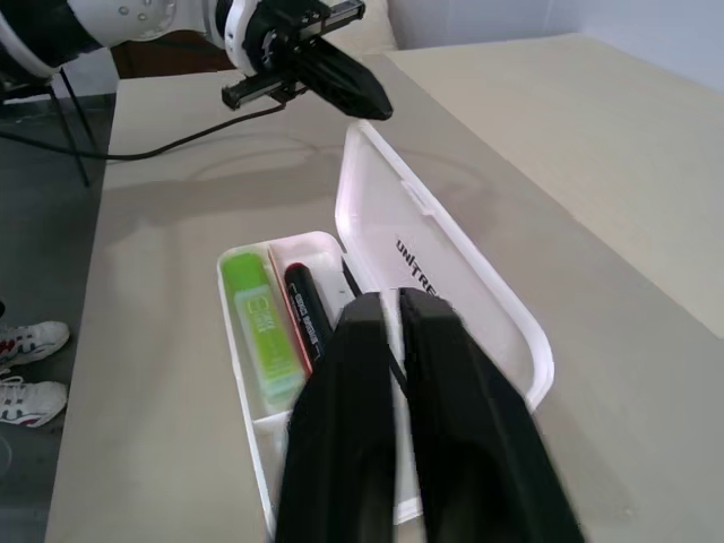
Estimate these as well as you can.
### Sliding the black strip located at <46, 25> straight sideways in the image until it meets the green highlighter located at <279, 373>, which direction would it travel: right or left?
right

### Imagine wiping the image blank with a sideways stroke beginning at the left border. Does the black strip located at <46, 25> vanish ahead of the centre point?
yes

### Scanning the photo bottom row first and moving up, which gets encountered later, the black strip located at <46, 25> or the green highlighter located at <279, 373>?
the black strip

